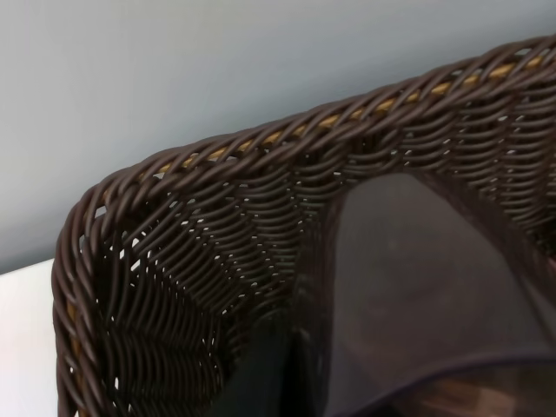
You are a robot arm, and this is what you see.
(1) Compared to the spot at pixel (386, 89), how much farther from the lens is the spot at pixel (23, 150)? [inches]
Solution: 2.4
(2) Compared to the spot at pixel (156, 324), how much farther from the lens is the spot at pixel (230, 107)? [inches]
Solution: 2.0
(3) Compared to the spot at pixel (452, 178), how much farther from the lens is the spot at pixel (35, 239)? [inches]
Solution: 3.3
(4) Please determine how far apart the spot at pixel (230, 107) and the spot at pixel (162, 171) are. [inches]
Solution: 3.0
